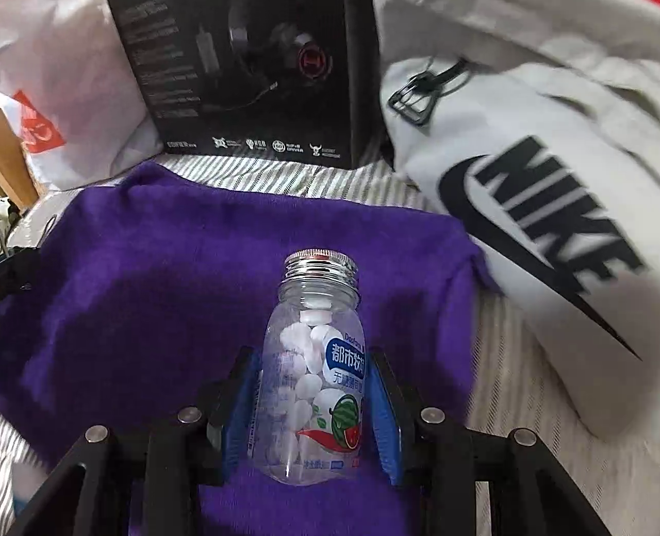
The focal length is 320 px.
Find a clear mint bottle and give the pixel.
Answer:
(315, 372)

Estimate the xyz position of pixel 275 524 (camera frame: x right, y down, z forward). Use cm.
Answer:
(-2.4, 12.4, 11.5)

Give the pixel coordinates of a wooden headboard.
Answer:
(0, 155)

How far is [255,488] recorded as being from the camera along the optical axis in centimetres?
12.6

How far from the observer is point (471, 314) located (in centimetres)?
14.3

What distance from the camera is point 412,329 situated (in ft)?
0.537

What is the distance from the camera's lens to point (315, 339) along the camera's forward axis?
9.4 cm

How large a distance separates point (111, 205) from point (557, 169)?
12.01 inches

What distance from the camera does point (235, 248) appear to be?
0.210 meters

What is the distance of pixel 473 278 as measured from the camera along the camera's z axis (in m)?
0.154

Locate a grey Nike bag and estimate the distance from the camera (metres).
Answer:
(551, 171), 0.113 metres

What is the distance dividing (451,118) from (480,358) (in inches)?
5.49

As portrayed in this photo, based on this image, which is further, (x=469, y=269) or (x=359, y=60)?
(x=359, y=60)

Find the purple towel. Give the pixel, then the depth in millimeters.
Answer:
[181,295], 194 millimeters

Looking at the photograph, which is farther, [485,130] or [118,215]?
[118,215]

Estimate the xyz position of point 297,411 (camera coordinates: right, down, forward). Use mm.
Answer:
(-9, 41, 84)

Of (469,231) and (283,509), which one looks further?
(469,231)

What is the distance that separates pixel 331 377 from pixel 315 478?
0.102 ft

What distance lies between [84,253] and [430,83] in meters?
0.305

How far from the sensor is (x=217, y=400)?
78 millimetres

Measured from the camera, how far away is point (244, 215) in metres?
0.201
